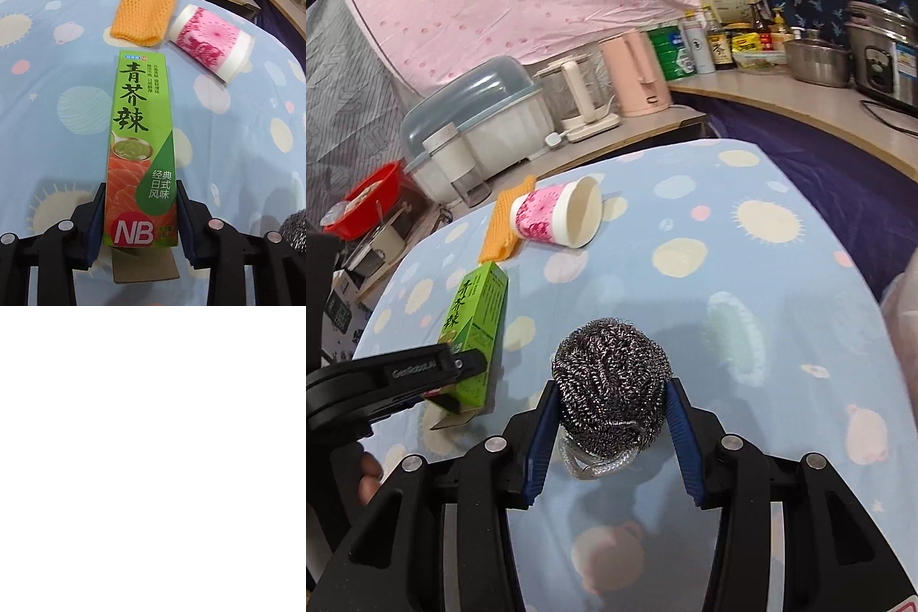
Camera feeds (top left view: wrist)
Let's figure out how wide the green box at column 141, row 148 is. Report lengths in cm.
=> 3.7 cm
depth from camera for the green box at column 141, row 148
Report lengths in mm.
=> 114 mm
